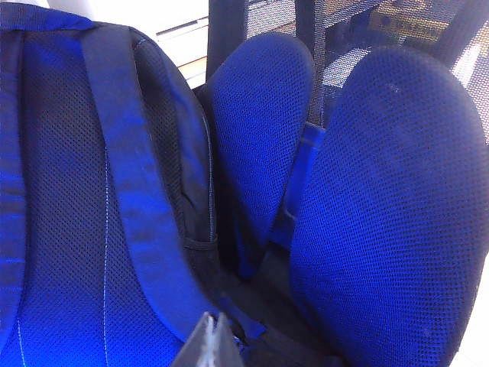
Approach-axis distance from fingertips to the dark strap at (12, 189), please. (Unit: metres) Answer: Something like 0.258 m.
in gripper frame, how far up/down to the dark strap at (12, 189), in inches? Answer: You'd move 5.0 in down.
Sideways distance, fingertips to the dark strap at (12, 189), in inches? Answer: Around 10.2 in to the left.
